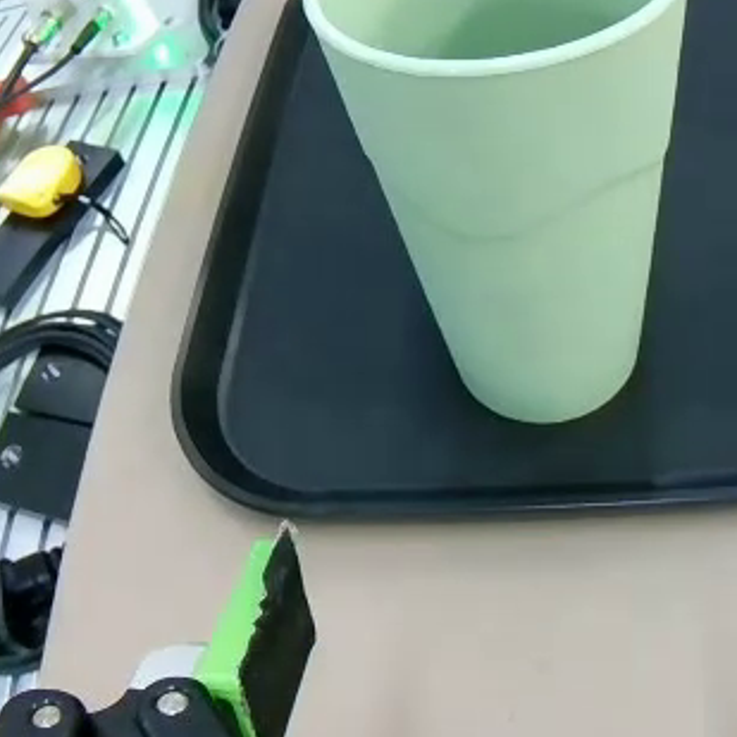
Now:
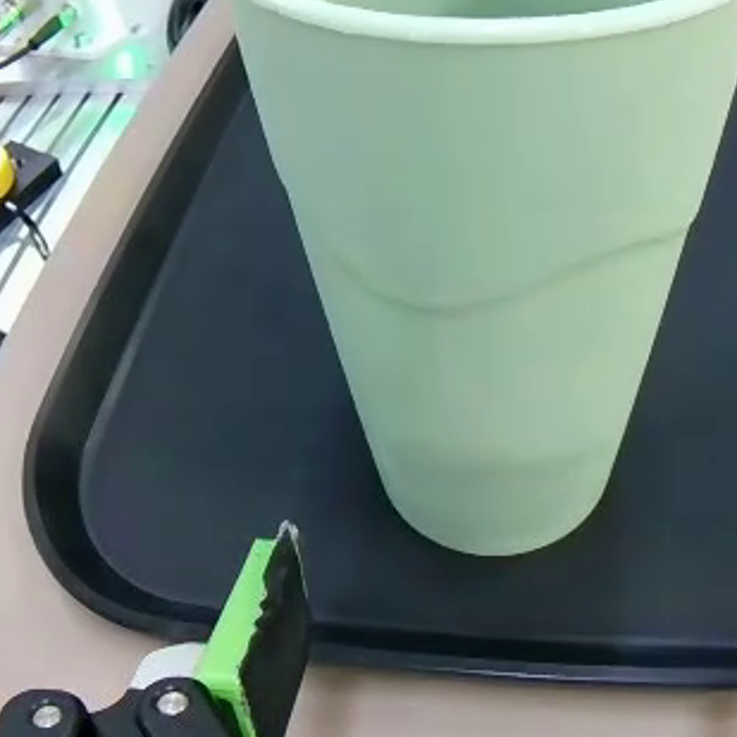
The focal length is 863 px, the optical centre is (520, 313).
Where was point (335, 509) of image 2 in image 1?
[426, 405]
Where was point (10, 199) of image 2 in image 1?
[82, 193]
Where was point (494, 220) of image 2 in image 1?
[524, 176]
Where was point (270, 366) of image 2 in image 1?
[358, 301]
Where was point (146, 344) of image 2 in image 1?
[252, 298]
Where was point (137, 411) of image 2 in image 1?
[254, 352]
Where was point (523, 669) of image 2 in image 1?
[585, 504]
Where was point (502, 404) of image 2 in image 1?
[545, 300]
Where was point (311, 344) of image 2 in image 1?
[388, 279]
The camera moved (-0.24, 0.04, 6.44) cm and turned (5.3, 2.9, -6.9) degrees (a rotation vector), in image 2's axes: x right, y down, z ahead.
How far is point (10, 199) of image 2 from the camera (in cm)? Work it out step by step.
In image 1: (82, 193)
Lens distortion: too large to triangulate
Depth by eye: about 50.8 cm
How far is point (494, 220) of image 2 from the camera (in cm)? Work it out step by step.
In image 1: (524, 176)
Lens distortion: small
With the camera's turn undone = (524, 176) rotated by (-5.3, -2.9, 6.9) degrees = (492, 255)
Disparity in y = 255 - 220 = 35 px
Pixels from centre = 255 - 313 = -58 px
Depth = (focal length * move down - pixels from centre * move ahead) / disparity = (863 * 0.04 - (-58) * 6.44) / 35 = (34.52 - (-373.52)) / 35 = 408.04 / 35 = 11.7 cm
